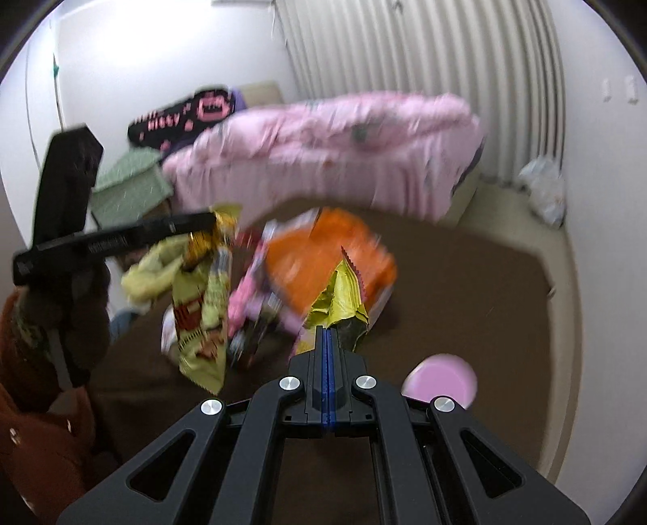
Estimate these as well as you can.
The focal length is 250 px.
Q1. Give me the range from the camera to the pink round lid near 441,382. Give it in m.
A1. around 0.151 metres

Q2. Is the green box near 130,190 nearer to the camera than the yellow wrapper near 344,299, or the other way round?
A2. the yellow wrapper

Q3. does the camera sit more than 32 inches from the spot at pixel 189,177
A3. yes

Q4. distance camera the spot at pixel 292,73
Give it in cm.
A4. around 231.2 centimetres

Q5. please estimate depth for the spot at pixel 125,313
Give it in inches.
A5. around 16.9 inches

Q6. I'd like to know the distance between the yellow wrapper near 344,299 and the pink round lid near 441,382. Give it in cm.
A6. around 9.9 centimetres

